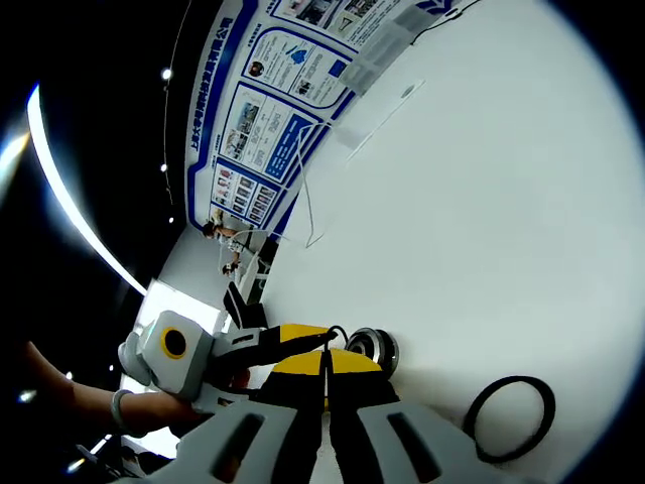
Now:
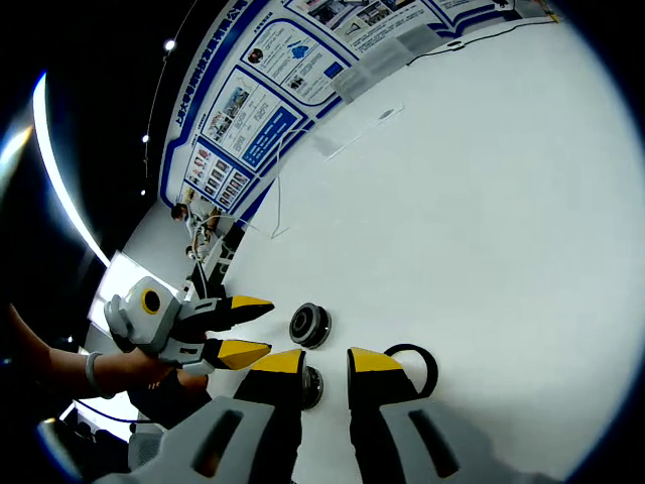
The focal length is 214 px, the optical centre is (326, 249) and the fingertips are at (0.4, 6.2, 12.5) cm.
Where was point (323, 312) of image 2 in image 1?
[386, 337]
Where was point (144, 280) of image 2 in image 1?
[165, 317]
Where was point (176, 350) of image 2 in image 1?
[213, 399]
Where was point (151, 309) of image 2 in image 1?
[175, 352]
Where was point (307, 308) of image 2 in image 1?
[364, 334]
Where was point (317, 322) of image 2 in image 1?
[381, 353]
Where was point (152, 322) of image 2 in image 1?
[178, 368]
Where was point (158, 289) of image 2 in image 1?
[183, 326]
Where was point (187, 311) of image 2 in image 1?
[223, 345]
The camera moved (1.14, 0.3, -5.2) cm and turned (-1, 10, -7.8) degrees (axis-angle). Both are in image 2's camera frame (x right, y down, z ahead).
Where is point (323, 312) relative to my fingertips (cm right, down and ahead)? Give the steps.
In image 1: (386, 337)
Lens distortion: too large to triangulate
Depth ≈ 19.0 cm
Right of the camera = (x - centre x) · depth / focal length = (323 - 326) · 19.0 / 214 = -0.3 cm
Down from the camera = (y - centre y) · depth / focal length = (312 - 249) · 19.0 / 214 = 5.6 cm
Offset = (right, down, depth) - fingertips = (-0.3, 5.6, 19.0) - (0.4, 6.2, 12.5) = (-0.7, -0.6, 6.5) cm
Would closing now pinch that exact spot? no
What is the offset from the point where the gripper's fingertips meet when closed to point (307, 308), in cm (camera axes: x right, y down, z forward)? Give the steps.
In image 1: (364, 334)
Lens distortion: too large to triangulate
Depth ≈ 19.5 cm
Right of the camera = (x - centre x) · depth / focal length = (307 - 326) · 19.5 / 214 = -1.7 cm
Down from the camera = (y - centre y) · depth / focal length = (308 - 249) · 19.5 / 214 = 5.4 cm
Offset = (right, down, depth) - fingertips = (-1.7, 5.4, 19.5) - (0.4, 6.2, 12.5) = (-2.1, -0.8, 7.0) cm
Would closing now pinch that exact spot? no
